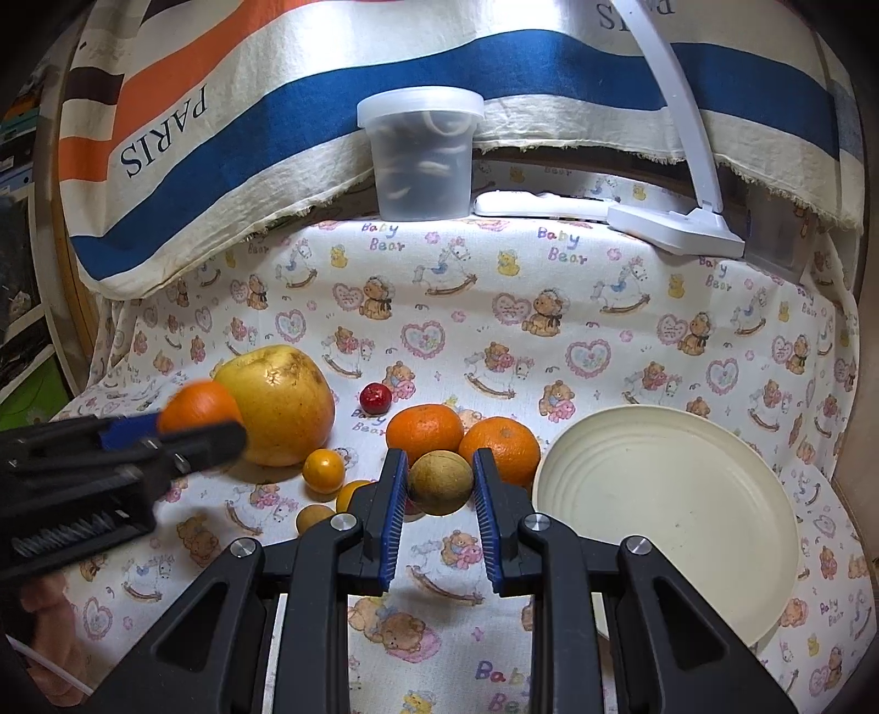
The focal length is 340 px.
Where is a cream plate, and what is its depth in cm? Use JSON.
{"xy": [668, 522], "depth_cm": 15.8}
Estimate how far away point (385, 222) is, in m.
0.243
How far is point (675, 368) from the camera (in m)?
0.229
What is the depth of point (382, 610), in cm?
13.4
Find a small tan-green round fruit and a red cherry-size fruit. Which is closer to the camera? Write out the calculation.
Small tan-green round fruit: pixel (440, 482), depth ≈ 10.8 cm
Red cherry-size fruit: pixel (376, 397), depth ≈ 26.6 cm
Depths: 10.8 < 26.6
Closer to the camera: small tan-green round fruit
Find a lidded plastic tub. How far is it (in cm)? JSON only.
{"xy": [421, 160], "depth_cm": 21.7}
